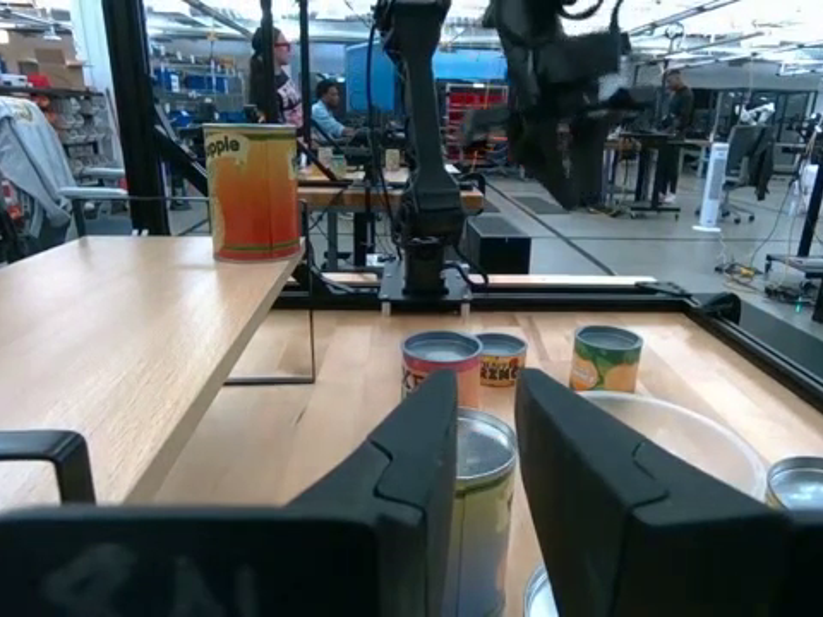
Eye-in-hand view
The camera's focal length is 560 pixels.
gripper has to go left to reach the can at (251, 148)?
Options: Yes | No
Yes
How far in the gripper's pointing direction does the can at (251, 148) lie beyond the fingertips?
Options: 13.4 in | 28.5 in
13.4 in
